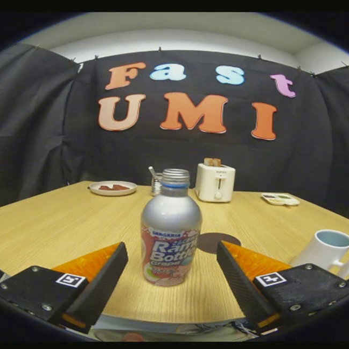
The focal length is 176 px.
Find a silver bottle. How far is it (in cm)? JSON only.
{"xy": [170, 229], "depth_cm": 16.3}
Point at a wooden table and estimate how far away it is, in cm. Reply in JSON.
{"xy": [61, 225], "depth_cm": 34.3}
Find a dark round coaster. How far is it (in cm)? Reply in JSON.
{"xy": [210, 241], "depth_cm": 31.4}
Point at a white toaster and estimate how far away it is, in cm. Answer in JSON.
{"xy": [215, 182], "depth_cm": 59.1}
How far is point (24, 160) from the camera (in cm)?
70.4
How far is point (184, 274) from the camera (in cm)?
19.0
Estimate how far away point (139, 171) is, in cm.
87.4
